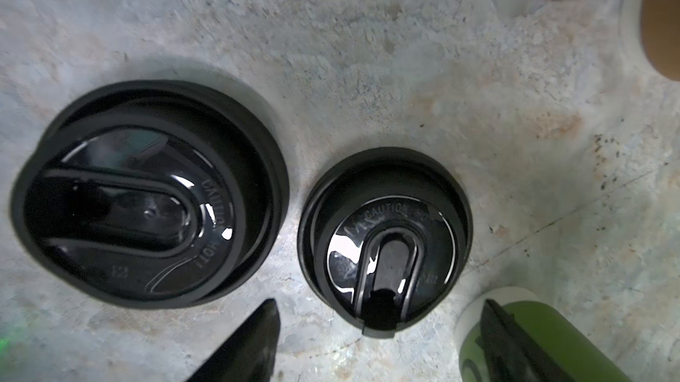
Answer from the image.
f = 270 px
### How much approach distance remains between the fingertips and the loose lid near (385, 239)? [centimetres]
~3.1 cm.

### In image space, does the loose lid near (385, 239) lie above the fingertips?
Yes.

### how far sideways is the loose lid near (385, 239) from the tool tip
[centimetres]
Right by 0.4 cm.

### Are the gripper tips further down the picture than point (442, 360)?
No.

